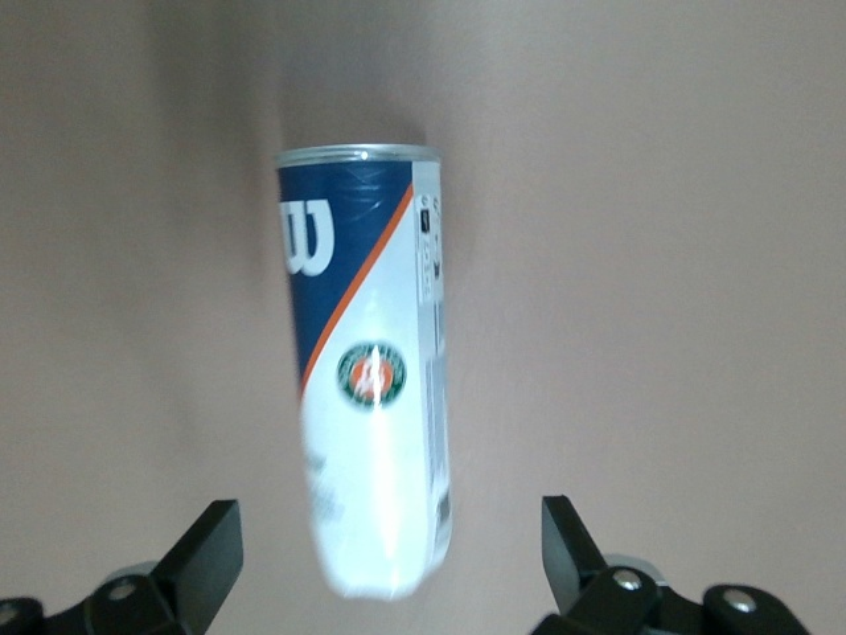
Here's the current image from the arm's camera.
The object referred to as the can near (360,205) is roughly 18.6 cm long.
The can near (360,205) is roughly 6.0 cm across.
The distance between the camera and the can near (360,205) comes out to 18.6 cm.
